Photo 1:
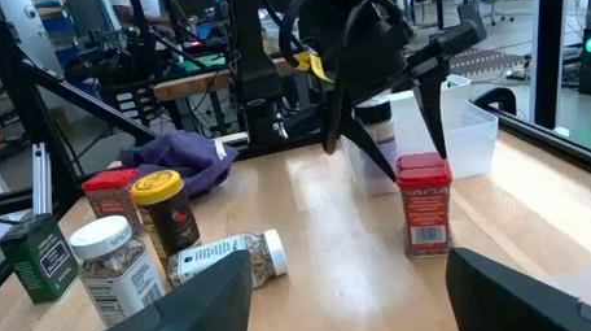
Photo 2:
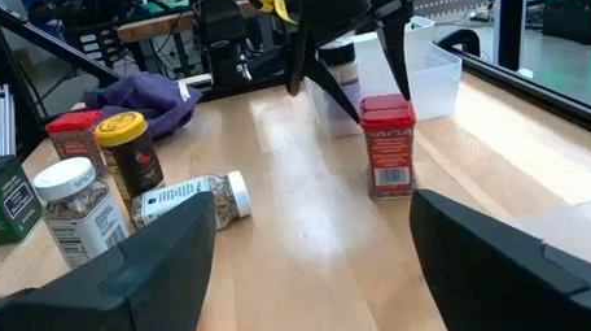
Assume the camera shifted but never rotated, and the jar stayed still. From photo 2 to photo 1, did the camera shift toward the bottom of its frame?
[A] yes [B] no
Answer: B
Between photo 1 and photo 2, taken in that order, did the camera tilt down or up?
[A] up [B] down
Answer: B
